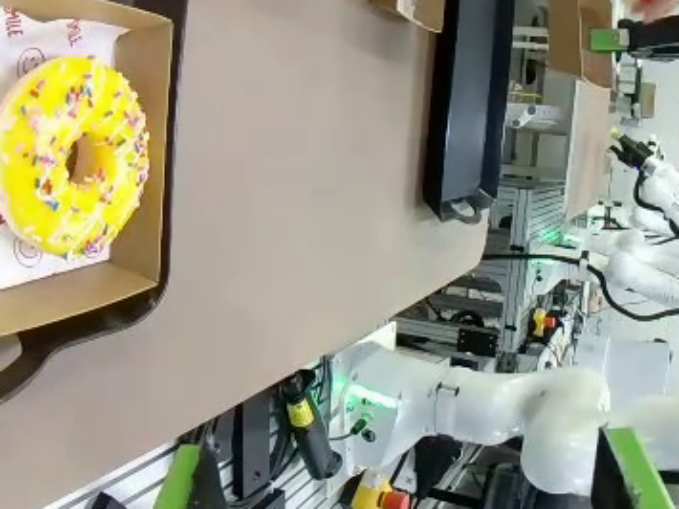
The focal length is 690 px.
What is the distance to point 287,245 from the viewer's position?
564mm

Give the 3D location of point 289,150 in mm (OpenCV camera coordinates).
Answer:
(-40, -82, 546)

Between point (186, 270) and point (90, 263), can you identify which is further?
point (186, 270)

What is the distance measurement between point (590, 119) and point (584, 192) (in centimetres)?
28.9

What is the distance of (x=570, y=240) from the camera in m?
2.836

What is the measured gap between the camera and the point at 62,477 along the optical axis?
0.365 metres

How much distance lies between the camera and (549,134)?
10.083 feet

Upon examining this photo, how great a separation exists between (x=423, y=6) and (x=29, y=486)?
0.625 m

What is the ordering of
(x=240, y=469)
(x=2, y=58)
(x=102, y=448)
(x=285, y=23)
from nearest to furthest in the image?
(x=2, y=58) → (x=102, y=448) → (x=285, y=23) → (x=240, y=469)

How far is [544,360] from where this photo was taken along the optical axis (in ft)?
8.904

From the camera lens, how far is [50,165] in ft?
0.938

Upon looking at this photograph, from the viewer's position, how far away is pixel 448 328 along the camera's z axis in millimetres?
2690

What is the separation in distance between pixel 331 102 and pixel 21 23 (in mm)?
349

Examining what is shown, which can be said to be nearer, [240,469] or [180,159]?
[180,159]

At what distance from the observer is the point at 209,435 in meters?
0.732

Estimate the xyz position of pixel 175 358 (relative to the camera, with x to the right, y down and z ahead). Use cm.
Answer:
(-11.1, 6.9, 45.2)

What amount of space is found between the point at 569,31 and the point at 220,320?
0.376 meters

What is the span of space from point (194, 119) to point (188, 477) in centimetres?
34.7

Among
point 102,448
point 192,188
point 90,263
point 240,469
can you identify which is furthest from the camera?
point 240,469

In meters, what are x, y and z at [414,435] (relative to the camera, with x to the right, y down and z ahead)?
(0.111, 0.281, 1.045)

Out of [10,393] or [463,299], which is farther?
[463,299]

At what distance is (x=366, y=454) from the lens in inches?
42.37

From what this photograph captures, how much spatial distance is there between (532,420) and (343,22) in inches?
25.98
